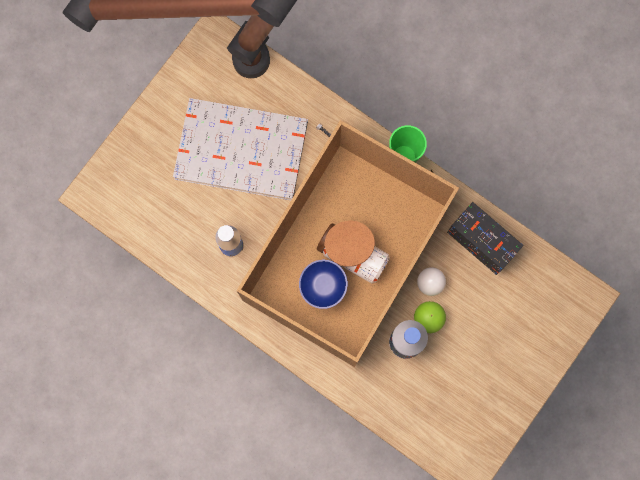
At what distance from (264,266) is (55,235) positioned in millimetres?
1026

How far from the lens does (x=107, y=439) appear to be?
2.973 meters

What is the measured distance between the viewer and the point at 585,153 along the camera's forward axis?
3098 mm

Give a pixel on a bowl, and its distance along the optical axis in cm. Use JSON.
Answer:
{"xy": [323, 284], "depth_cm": 221.2}

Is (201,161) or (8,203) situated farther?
(8,203)

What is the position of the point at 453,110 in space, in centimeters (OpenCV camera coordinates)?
(36.8, -35.7, 311.9)

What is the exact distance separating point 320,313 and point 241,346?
0.794 m

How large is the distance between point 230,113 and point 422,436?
29.68 inches

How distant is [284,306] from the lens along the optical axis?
2.262 meters

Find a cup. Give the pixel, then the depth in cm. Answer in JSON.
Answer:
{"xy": [408, 142], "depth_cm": 229.0}

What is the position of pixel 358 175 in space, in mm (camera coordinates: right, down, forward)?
(78, -131, 2305)

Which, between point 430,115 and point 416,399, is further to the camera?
point 430,115

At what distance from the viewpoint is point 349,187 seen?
230.1 cm

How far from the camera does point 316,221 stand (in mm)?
2290

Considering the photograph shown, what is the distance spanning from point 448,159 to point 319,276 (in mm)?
992

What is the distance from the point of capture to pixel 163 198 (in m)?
2.302

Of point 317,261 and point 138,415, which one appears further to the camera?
point 138,415

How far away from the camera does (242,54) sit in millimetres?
2208

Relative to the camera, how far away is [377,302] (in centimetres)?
226.2
